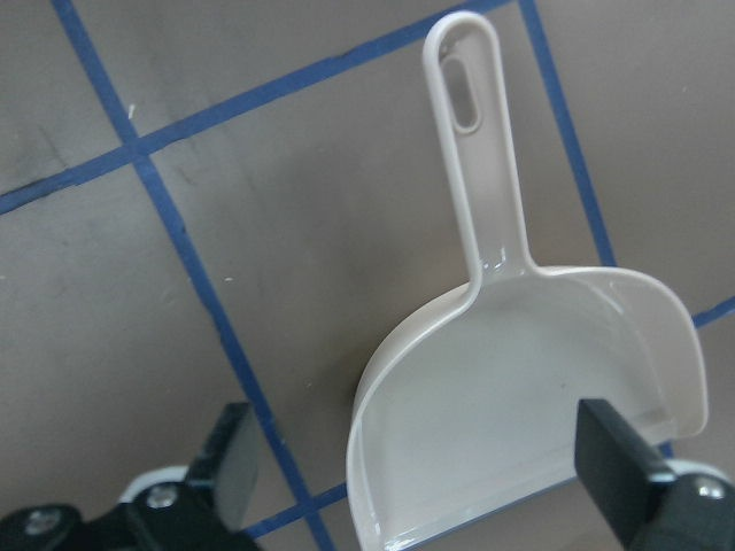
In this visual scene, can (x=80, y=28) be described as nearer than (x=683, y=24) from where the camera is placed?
Yes

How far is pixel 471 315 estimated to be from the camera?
0.336m

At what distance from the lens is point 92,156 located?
0.963 ft

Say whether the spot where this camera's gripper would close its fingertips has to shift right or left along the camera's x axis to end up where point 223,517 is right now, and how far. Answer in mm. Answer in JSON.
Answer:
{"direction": "left", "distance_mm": 35}

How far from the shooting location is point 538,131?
0.327 m

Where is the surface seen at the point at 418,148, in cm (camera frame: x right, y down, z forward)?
(2.5, -7.4, 31.8)

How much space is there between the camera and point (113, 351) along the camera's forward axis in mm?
311

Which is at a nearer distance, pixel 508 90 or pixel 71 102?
pixel 71 102

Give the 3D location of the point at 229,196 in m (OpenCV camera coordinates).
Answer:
(-0.084, -0.044, 0.307)

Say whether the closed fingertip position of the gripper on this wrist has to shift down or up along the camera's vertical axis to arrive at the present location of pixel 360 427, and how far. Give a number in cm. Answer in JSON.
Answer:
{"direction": "down", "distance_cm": 5.4}

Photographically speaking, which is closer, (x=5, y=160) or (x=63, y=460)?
(x=5, y=160)

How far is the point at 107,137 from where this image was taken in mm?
293

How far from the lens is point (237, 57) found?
0.973 feet

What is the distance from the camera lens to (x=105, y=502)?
32.4 cm

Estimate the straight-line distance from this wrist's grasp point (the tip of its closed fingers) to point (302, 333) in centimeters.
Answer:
17.6

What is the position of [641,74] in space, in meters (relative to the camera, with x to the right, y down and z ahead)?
(0.163, -0.123, 0.330)

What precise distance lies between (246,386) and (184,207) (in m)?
0.112

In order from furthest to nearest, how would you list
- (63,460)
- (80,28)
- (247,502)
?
1. (63,460)
2. (80,28)
3. (247,502)

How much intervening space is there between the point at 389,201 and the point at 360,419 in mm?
130

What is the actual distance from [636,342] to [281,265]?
9.24 inches

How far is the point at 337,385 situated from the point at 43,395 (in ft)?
0.558

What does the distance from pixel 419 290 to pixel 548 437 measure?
135 mm

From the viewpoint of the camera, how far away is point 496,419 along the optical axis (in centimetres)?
35.0

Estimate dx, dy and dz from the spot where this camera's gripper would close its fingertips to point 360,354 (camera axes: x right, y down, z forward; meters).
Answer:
(-0.022, 0.011, 0.174)

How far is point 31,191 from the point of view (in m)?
0.292

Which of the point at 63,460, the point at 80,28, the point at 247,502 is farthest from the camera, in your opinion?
the point at 63,460

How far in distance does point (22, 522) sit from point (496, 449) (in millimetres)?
308
